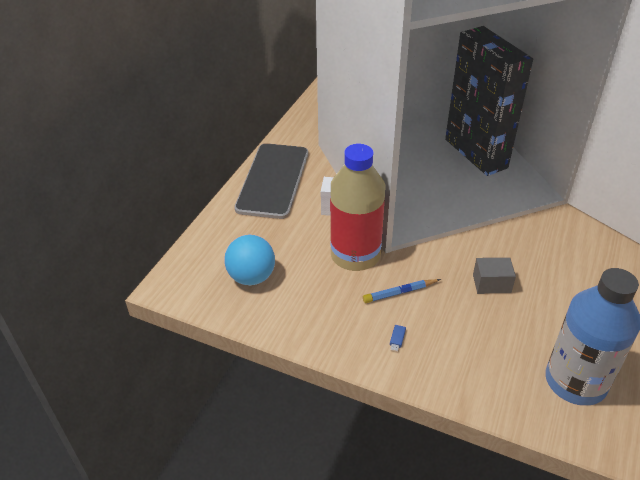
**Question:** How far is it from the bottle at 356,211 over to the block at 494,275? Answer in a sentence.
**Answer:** The estimated distance from the block at 494,275 to the bottle at 356,211 is 16.7 centimetres.

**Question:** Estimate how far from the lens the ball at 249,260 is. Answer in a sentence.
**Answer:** From the lens, the ball at 249,260 is about 72.5 centimetres away.

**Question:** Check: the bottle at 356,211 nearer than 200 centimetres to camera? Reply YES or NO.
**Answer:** YES.

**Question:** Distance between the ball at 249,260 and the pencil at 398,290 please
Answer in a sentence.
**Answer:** The 3D distance between the ball at 249,260 and the pencil at 398,290 comes to 16.8 centimetres.

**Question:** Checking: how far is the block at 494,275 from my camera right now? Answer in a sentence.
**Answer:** By my estimate, the block at 494,275 is 73.0 centimetres from the camera.

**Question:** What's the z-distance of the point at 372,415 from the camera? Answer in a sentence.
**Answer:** In camera coordinates, the point at 372,415 has a depth of 159.0 centimetres.

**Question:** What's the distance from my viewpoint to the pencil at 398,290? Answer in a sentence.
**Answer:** Seen from the camera, the pencil at 398,290 lies at a depth of 74.5 centimetres.

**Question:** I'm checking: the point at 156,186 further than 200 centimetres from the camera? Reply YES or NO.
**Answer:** NO.

